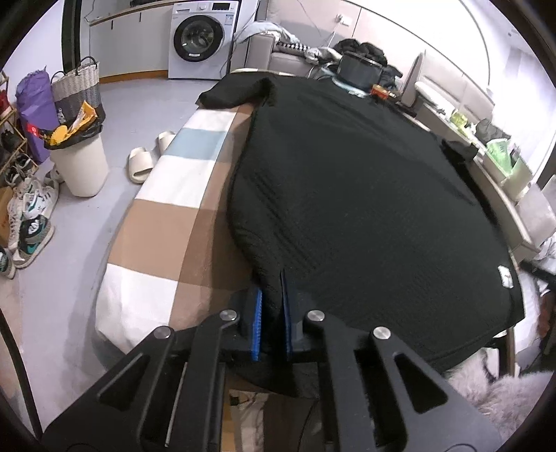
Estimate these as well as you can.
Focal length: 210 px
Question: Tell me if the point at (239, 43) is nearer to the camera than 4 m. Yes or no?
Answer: yes

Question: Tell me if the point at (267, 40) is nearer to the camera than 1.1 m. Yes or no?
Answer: no

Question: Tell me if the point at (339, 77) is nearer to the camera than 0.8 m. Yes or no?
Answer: no

